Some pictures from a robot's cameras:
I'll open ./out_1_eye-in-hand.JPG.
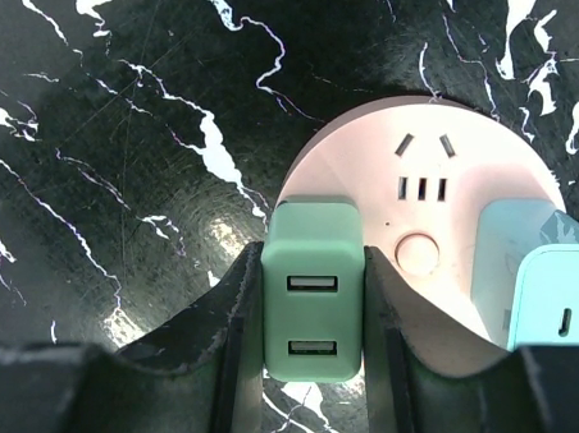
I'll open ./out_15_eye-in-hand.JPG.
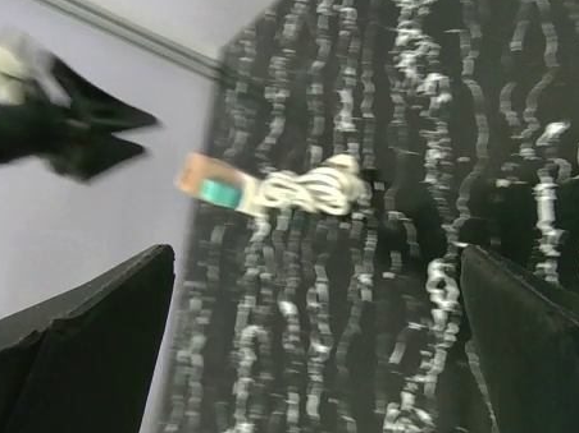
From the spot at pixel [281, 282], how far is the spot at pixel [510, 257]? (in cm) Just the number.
29.8
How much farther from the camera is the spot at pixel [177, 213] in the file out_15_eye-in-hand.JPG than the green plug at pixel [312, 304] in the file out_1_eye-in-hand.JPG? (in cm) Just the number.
81.2
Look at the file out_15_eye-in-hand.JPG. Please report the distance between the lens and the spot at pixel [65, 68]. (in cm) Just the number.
49.4
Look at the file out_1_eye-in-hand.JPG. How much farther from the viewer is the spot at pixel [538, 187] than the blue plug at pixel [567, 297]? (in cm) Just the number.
3.4
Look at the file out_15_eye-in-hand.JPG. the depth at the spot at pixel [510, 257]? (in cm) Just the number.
36.5
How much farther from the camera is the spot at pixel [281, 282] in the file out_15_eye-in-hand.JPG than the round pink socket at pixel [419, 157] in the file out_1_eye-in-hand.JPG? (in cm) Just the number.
44.6
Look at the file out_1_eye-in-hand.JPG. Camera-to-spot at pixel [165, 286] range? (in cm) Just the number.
21.2
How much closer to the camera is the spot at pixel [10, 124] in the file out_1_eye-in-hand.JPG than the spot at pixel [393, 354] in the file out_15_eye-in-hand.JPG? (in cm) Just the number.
23.8
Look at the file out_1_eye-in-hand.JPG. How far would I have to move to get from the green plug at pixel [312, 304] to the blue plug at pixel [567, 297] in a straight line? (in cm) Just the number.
6.3
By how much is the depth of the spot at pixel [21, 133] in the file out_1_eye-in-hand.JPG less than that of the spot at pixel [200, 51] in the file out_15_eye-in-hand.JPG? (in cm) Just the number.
80.6
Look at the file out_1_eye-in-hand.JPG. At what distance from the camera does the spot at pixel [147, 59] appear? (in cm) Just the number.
18.4
